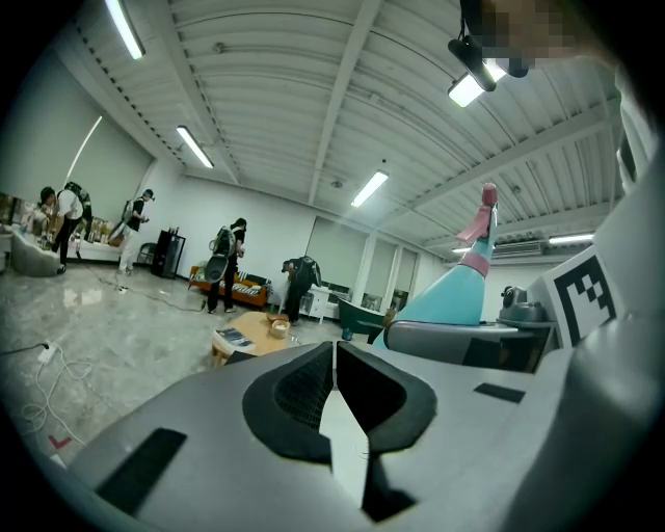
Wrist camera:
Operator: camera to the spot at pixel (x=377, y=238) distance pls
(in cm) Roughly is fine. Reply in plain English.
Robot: The spot at pixel (x=377, y=238) lies at roughly 440 centimetres from the camera.
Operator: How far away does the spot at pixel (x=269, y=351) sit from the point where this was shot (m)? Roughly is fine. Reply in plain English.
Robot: The spot at pixel (x=269, y=351) sits 0.95 metres from the camera.
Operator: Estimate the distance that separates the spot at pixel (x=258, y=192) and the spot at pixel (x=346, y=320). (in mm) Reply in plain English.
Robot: The direct distance between the spot at pixel (x=258, y=192) and the spot at pixel (x=346, y=320) works out to 3800 millimetres.
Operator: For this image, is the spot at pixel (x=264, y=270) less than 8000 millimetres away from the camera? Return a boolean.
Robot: true
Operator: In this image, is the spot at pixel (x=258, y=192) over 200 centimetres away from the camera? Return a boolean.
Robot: true
